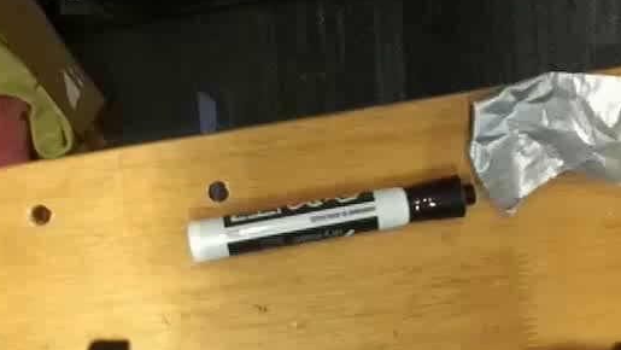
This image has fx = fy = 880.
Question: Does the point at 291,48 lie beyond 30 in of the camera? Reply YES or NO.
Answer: YES

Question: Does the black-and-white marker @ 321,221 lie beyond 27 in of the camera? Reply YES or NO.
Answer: NO

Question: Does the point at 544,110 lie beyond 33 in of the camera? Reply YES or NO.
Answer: NO

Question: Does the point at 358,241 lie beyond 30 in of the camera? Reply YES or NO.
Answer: NO

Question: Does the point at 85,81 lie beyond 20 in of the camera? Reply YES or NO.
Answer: YES

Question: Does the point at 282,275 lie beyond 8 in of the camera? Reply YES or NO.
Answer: YES

